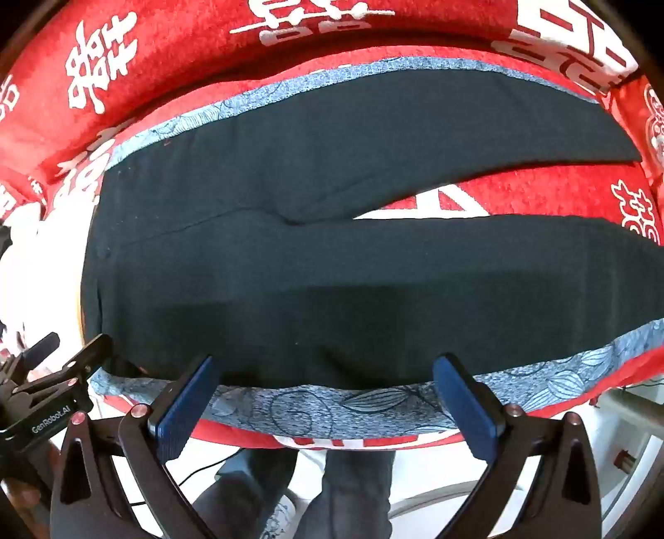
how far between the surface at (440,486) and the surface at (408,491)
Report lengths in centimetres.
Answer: 10.8 centimetres
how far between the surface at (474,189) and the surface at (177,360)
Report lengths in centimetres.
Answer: 24.8 centimetres
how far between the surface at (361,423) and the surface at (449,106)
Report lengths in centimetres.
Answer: 25.3 centimetres
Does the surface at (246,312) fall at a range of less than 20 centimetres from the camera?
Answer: Yes
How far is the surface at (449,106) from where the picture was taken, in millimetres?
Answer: 156 millimetres
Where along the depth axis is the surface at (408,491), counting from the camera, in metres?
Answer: 0.581 metres
